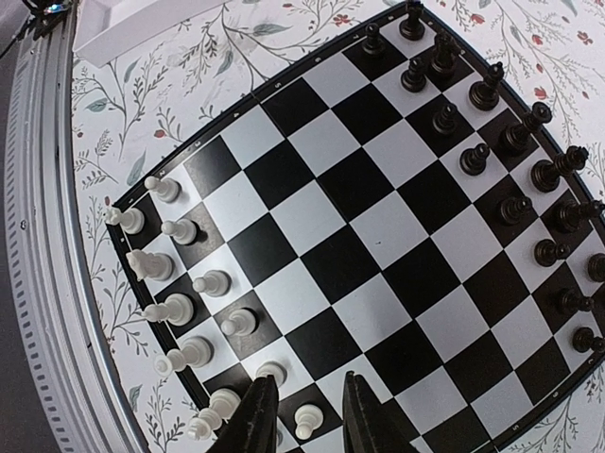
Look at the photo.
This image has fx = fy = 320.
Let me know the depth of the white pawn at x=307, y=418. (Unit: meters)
0.15 m
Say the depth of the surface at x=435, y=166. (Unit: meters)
0.17 m
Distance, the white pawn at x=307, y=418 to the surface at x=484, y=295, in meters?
0.12 m
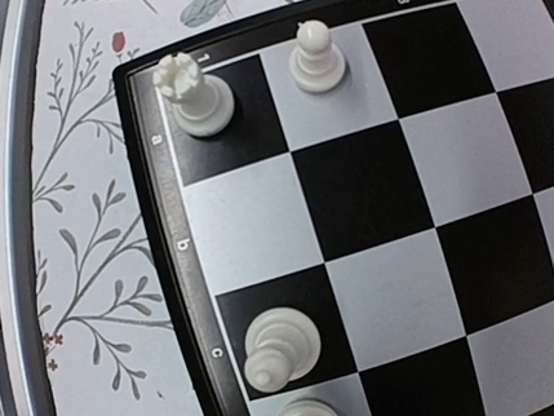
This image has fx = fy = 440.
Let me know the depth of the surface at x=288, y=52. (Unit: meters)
0.12 m
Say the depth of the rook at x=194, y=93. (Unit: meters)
0.11 m
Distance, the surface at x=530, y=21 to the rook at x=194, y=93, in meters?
0.11 m
